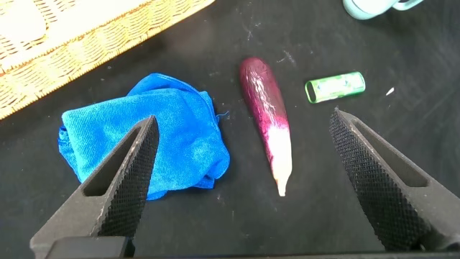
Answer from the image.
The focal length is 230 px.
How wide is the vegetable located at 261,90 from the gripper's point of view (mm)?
35 millimeters
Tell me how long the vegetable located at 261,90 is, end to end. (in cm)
15.0 centimeters
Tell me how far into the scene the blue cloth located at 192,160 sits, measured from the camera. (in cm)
23.1 centimeters
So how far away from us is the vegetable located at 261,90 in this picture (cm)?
27.6 centimeters
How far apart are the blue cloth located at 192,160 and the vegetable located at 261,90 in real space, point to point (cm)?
11.7 centimeters
